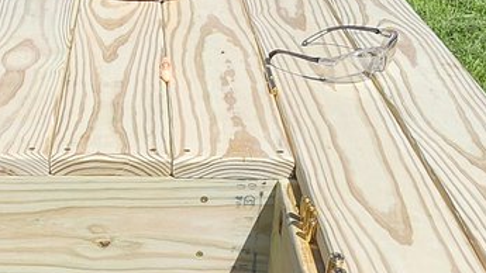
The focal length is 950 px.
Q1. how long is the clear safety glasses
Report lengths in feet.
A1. 0.6

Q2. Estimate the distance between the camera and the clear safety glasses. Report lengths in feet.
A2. 3.9

